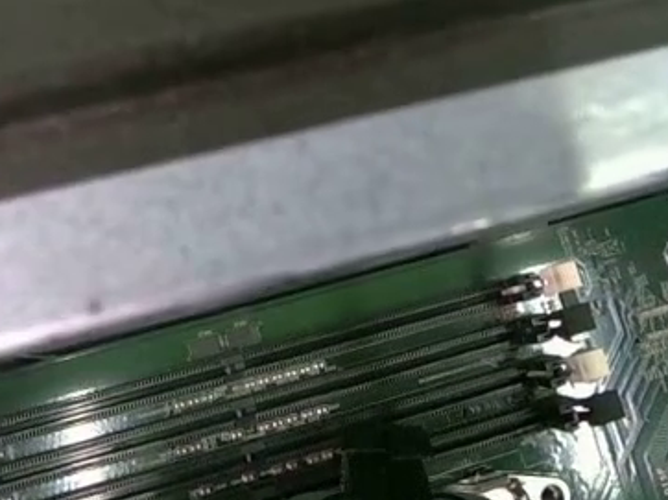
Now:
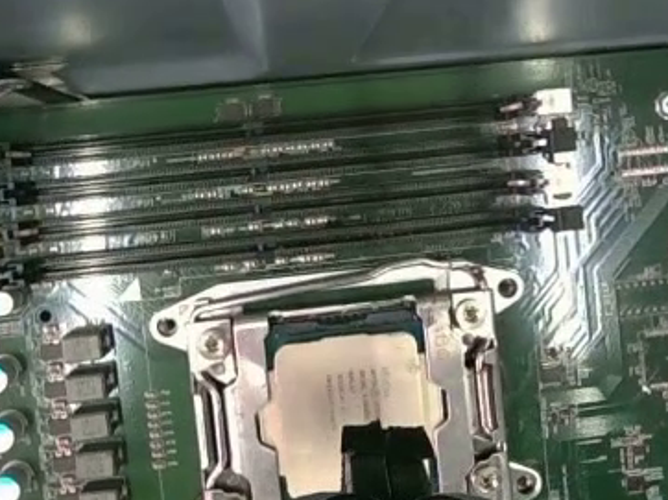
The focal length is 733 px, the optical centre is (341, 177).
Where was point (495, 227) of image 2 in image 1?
[523, 429]
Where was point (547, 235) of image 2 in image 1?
[584, 428]
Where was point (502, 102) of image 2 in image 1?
[503, 285]
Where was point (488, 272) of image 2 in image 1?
[526, 483]
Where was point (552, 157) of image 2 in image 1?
[570, 338]
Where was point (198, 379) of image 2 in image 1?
out of view
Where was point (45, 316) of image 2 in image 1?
out of view
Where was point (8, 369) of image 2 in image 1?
out of view
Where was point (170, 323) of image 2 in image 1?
out of view
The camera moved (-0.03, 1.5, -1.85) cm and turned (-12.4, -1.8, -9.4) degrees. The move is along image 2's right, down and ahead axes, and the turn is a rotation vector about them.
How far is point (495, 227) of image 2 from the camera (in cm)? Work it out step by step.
Match in image 1: (523, 429)
Lens distortion: small
Corrected for the turn = (523, 429) rotated by (12.4, 1.8, 9.4) degrees = (508, 290)
Disparity in y = 290 − 227 = 63 px
Pixels from centre = 290 − 177 = 113 px
Depth = (focal length × move down − pixels from centre × move ahead) / disparity = (733 × 1.5 − 113 × (-1.85)) / 63 = (1099.5 − (-209.05)) / 63 = 1308.55 / 63 = 20.8 cm
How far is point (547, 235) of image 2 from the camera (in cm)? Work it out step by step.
Match in image 1: (584, 428)
Lens distortion: small
Corrected for the turn = (584, 428) rotated by (12.4, 1.8, 9.4) degrees = (566, 299)
Disparity in y = 299 − 235 = 64 px
Pixels from centre = 299 − 177 = 122 px
Depth = (focal length × move down − pixels from centre × move ahead) / disparity = (733 × 1.5 − 122 × (-1.85)) / 64 = (1099.5 − (-225.7)) / 64 = 1325.2 / 64 = 20.7 cm
